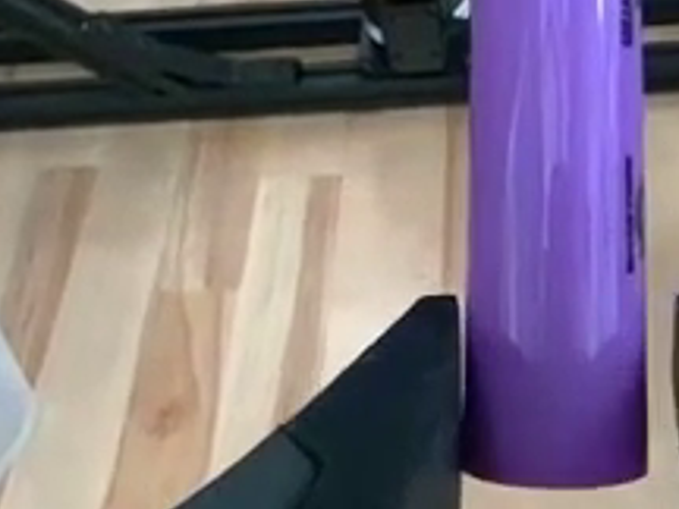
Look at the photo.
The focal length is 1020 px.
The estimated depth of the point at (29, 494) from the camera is 18.1 inches.
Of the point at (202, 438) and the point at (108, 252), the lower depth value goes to the point at (202, 438).
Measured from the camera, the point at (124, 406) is 18.7 inches away.
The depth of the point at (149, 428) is 18.4 inches.
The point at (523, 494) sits 16.3 inches from the camera.
